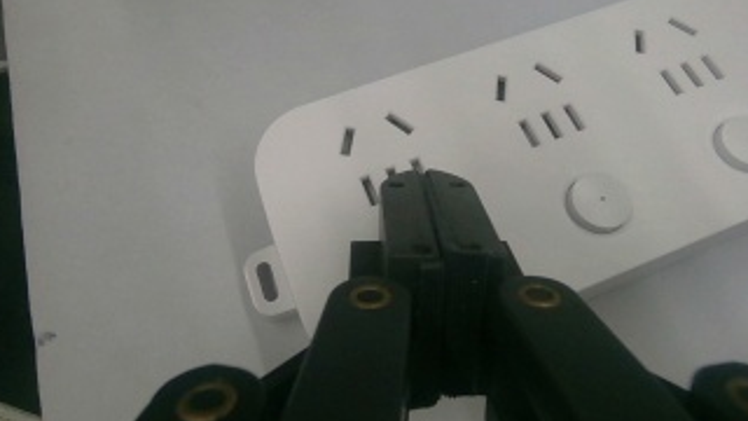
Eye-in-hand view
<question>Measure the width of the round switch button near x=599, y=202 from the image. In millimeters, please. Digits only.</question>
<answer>15</answer>
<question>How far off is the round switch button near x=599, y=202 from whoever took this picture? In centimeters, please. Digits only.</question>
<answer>11.7</answer>
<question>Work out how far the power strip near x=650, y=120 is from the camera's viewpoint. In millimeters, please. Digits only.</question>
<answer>128</answer>
